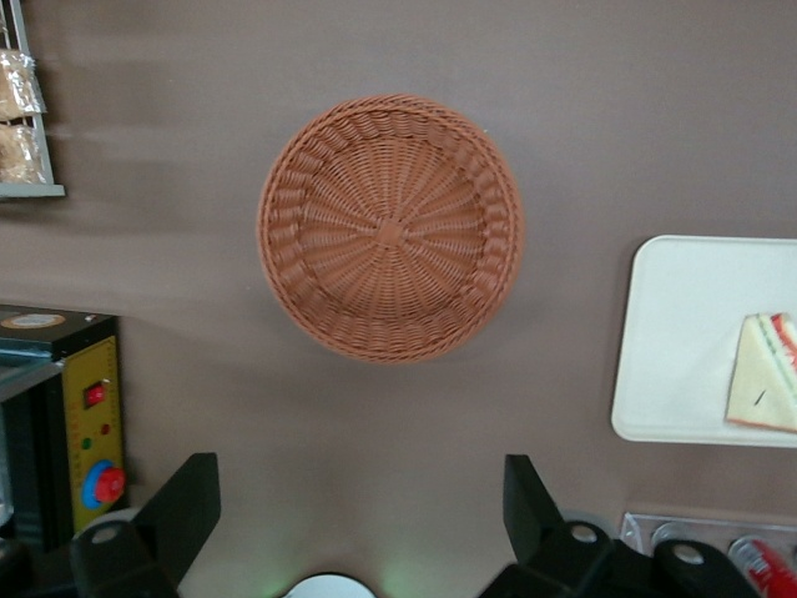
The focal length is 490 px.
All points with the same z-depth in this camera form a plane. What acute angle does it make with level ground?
13 deg
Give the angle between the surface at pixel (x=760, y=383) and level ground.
4 deg
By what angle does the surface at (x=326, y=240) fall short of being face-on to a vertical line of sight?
2 deg
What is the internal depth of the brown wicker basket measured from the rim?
5cm
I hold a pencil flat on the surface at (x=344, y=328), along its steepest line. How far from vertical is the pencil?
39 deg
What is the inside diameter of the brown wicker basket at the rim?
27cm
